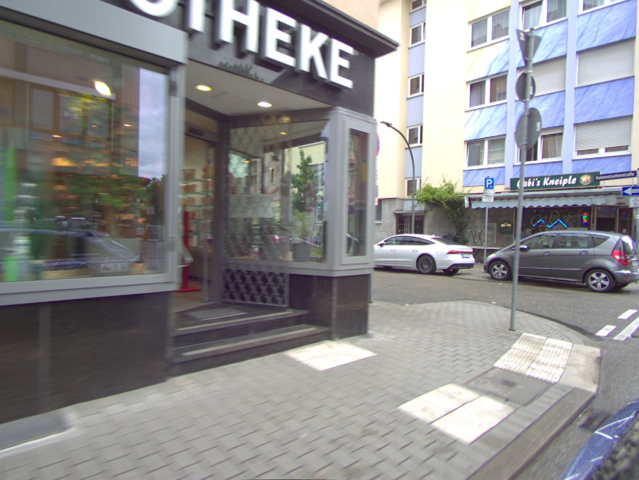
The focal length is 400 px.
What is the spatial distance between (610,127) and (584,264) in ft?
25.4

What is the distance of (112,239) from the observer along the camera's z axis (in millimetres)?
3415

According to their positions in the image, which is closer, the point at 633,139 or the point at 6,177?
the point at 6,177

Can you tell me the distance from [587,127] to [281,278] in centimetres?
1646

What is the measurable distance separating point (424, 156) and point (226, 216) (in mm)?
17643

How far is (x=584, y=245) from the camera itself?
1131 cm

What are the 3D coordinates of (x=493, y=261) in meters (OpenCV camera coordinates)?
(5.52, 0.67, 13.16)

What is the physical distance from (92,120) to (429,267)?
12696 millimetres

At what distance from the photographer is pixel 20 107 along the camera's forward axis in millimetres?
3113

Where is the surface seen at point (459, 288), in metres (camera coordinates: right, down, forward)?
(3.65, 1.22, 10.77)

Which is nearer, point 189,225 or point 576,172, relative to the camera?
point 189,225

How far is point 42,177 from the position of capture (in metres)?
3.27

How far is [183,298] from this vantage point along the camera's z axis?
5.81 meters

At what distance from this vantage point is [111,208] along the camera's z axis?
3.19 metres

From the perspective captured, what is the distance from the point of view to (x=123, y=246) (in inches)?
131

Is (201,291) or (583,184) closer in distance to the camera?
(201,291)

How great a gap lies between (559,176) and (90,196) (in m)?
16.7

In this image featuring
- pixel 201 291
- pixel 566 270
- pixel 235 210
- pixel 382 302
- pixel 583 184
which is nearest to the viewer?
pixel 235 210

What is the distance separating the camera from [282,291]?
5.07 m

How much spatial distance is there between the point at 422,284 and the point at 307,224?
6.31 meters

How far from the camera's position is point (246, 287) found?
5.31 meters

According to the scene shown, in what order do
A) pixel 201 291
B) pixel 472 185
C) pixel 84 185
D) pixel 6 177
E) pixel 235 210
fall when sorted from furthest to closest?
pixel 472 185 > pixel 201 291 > pixel 235 210 > pixel 84 185 > pixel 6 177

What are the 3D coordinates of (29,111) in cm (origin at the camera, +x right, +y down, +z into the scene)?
(-243, -104, 313)
